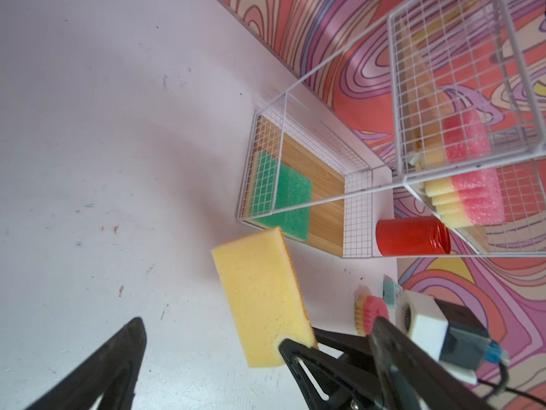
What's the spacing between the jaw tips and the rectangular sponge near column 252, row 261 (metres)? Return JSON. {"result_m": 0.121}
